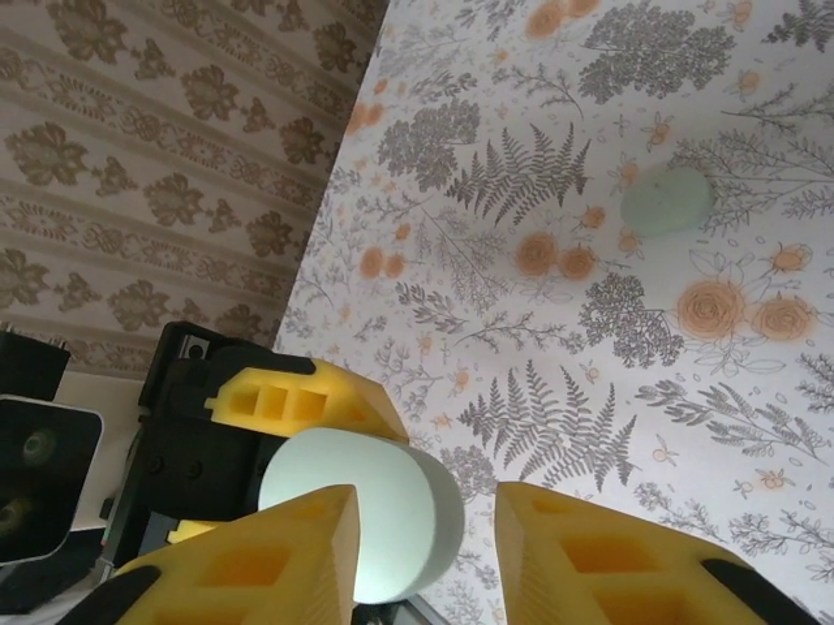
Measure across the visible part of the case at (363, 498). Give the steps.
True size ≈ 5.4 cm
Edge pixels: (297, 435), (442, 574)
Apparent size = √((442 − 297)² + (574 − 435)²) = 201 px
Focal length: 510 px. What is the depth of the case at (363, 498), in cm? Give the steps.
Depth = focal length × true size / apparent size = 510 × 5.4 / 201 = 13.7 cm
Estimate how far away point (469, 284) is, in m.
0.49
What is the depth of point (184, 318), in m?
0.69
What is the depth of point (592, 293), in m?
0.40
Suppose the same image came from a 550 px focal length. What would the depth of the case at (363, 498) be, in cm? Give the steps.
Depth = focal length × true size / apparent size = 550 × 5.4 / 201 = 14.8 cm
